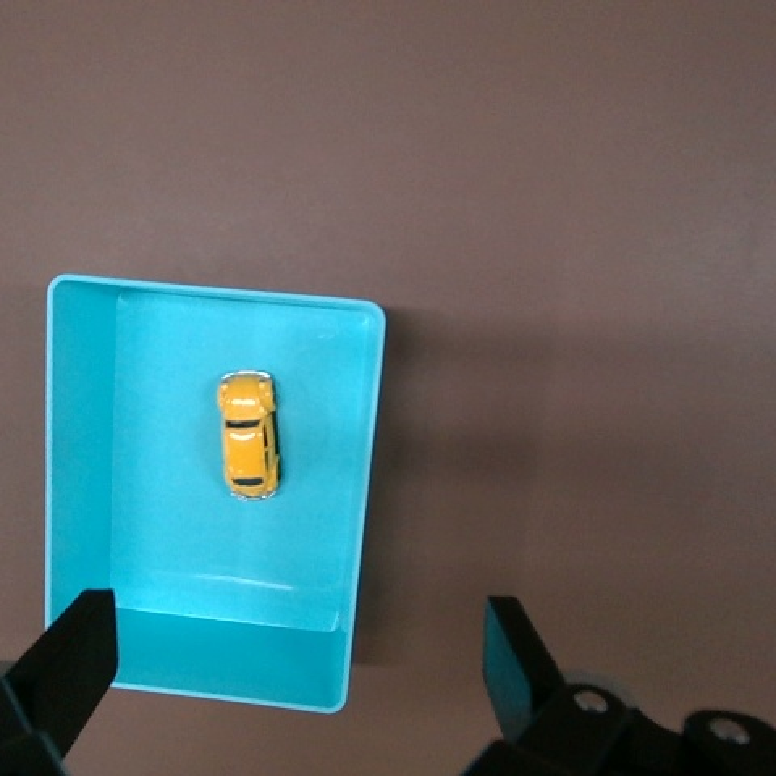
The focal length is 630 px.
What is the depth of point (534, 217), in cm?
51.9
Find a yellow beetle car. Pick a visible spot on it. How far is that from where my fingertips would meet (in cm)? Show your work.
Where the fingertips would meet: pixel (302, 631), depth ≈ 16.4 cm
Yellow beetle car: pixel (244, 392), depth ≈ 52.7 cm
Forward = object depth - fingertip depth = 52.7 - 16.4 = 36.3 cm
Right of the fingertips ≈ -7.1 cm
Down from the fingertips ≈ -6.5 cm
Straight-line distance = √(forward² + right² + down²) = √(36.3² + (-7.1)² + (-6.5)²) = 37.6 cm
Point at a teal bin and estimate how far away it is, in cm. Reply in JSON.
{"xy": [236, 590], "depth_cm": 58.5}
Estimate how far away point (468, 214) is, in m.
0.52
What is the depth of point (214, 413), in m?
0.56
